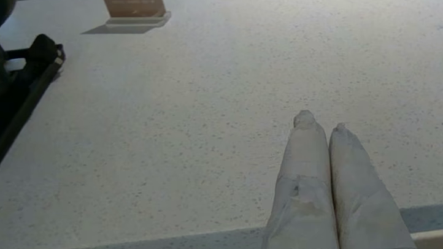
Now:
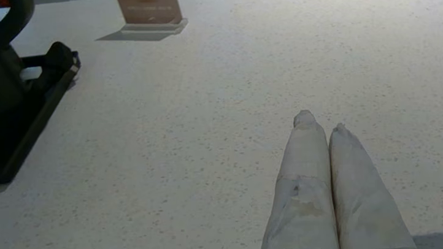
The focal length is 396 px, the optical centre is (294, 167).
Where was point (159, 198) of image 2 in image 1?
[138, 181]
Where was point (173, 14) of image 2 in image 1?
[156, 7]
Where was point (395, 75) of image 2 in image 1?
[370, 62]
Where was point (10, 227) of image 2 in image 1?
out of view
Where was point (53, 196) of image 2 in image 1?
[37, 181]
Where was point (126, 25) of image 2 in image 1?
[110, 19]
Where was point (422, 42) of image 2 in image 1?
[398, 31]
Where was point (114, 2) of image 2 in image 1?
out of view
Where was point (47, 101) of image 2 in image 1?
[32, 92]
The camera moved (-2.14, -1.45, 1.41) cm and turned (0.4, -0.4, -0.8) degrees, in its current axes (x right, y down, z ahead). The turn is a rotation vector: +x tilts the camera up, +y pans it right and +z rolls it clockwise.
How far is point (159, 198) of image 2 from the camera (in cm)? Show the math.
In image 1: (138, 181)
Lens distortion: small
Without the rotation = (138, 181) rotated by (-0.4, 0.4, 0.8) degrees = (141, 182)
Parallax in x = 141 - 159 = -18 px
Pixels from centre = 141 - 294 = -153 px
Depth = (focal length * move right - pixels from centre * move ahead) / parallax = (396 * (-2.14) - (-153) * 1.41) / (-18) = (-847.44 - (-215.73)) / (-18) = -631.71 / (-18) = 35.1 cm
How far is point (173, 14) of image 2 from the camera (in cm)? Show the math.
In image 1: (156, 7)
Lens distortion: small
Without the rotation = (156, 7) rotated by (-0.4, 0.4, 0.8) degrees = (162, 9)
Parallax in x = 162 - 173 = -11 px
Pixels from centre = 162 - 294 = -132 px
Depth = (focal length * move right - pixels from centre * move ahead) / parallax = (396 * (-2.14) - (-132) * 1.41) / (-11) = (-847.44 - (-186.12)) / (-11) = -661.32 / (-11) = 60.1 cm
